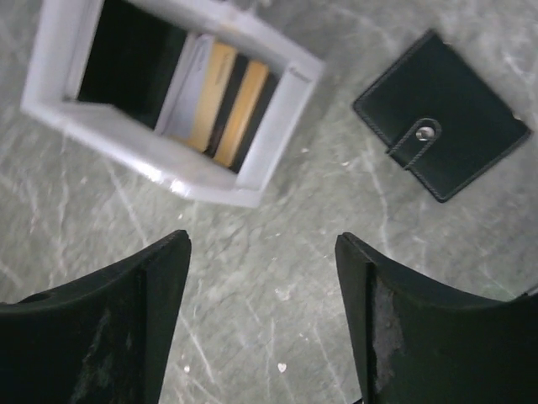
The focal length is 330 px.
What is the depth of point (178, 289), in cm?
13.9
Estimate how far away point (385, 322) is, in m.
0.088
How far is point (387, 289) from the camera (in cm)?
8.7
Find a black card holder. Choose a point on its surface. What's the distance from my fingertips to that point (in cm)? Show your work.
Where the fingertips would meet: at (268, 237), depth ≈ 14.9 cm
Black card holder: at (445, 126), depth ≈ 23.9 cm
Forward = object depth - fingertip depth = 23.9 - 14.9 = 9.0 cm
Right of the fingertips ≈ 12.7 cm
Down from the fingertips ≈ -7.0 cm
Distance = √(forward² + right² + down²) = √(9.0² + 12.7² + (-7.0)²) = 17.1 cm
